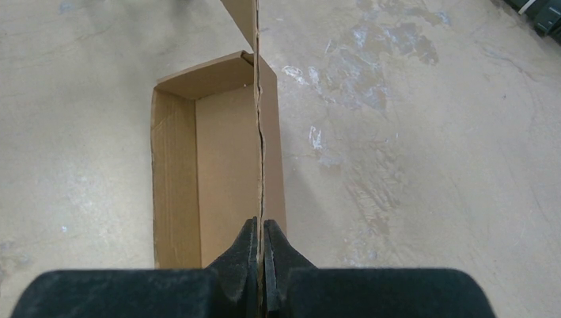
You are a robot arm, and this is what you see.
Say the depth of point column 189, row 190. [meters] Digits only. 0.313
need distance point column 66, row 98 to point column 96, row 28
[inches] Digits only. 3.5
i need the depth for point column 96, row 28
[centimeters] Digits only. 37.9
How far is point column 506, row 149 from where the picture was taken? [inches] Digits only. 14.2
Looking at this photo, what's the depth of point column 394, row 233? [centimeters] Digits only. 33.3
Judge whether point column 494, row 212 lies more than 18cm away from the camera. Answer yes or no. Yes
